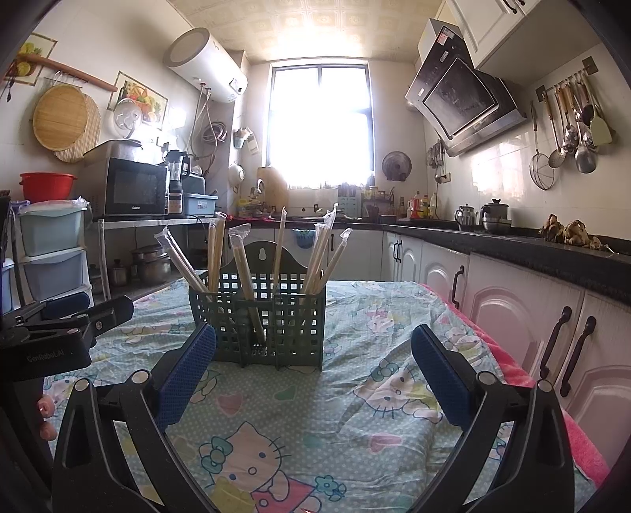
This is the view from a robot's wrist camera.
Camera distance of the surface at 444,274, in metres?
0.718
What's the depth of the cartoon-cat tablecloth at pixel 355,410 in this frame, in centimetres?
21.7
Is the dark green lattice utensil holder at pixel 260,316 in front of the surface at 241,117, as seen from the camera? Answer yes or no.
yes
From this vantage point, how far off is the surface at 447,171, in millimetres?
1687
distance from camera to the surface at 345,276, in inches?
72.2
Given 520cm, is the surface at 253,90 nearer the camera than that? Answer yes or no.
yes
